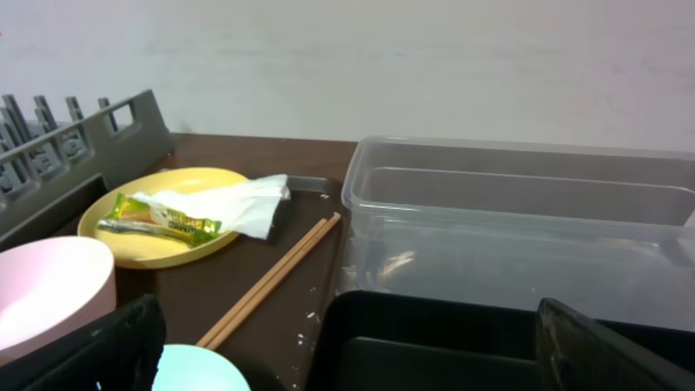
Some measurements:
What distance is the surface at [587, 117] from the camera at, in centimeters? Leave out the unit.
55.1

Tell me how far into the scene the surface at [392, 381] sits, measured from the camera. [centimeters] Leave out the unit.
25.9

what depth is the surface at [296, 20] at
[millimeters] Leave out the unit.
544

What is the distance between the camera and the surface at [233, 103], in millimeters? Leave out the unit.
623

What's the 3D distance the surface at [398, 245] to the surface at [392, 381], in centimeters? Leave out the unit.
10.5

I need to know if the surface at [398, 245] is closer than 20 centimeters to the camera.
nope

